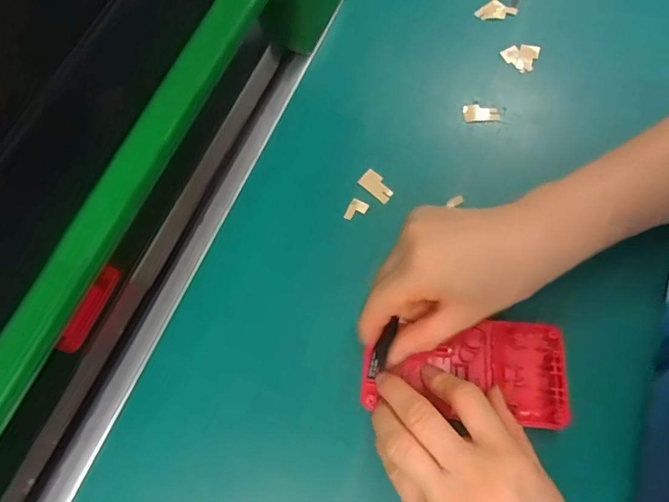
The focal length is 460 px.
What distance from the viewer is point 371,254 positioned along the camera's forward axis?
830mm

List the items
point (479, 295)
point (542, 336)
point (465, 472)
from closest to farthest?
1. point (465, 472)
2. point (479, 295)
3. point (542, 336)

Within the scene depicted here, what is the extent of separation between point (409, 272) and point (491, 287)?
0.148 ft

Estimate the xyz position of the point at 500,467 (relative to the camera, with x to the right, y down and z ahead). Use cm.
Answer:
(8.0, 10.4, 22.5)

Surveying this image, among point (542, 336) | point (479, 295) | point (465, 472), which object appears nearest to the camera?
point (465, 472)

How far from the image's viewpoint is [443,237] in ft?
0.826

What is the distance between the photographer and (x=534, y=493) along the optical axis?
0.224 meters

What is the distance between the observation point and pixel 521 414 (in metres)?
0.282

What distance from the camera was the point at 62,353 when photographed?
0.298 metres

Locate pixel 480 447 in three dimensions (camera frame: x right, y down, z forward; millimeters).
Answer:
(75, 100, 237)

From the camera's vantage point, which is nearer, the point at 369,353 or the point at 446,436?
the point at 446,436

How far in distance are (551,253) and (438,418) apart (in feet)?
0.350

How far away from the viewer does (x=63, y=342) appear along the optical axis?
298mm

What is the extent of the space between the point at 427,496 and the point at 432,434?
2.9 centimetres

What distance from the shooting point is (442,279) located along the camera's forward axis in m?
0.252

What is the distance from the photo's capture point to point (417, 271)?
254 mm

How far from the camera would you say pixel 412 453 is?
240mm

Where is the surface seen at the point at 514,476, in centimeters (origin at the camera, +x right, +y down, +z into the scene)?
(8.6, 10.8, 22.2)

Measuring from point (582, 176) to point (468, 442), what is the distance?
6.55 inches

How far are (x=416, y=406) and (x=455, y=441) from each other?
0.083 feet

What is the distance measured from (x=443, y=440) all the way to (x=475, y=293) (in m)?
0.079

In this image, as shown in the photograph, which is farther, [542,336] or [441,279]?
[542,336]

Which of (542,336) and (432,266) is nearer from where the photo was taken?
(432,266)
